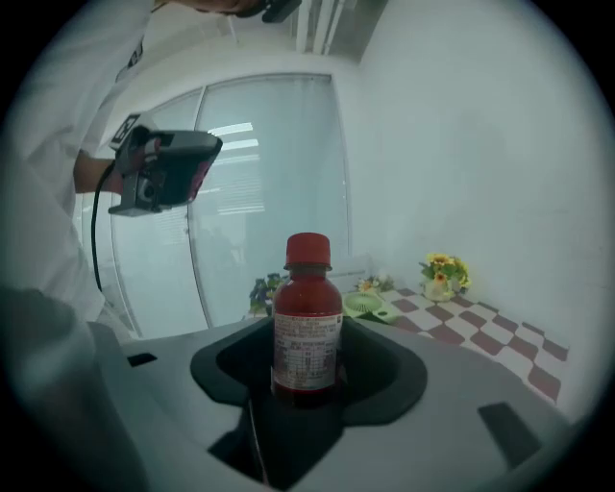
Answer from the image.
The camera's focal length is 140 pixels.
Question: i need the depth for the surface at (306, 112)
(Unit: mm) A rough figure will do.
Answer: approximately 744 millimeters

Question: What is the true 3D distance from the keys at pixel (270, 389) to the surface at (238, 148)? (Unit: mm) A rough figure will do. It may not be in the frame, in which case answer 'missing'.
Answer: missing

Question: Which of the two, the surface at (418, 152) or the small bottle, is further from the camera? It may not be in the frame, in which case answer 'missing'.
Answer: the surface at (418, 152)

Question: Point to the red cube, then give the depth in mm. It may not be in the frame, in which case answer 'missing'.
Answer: missing

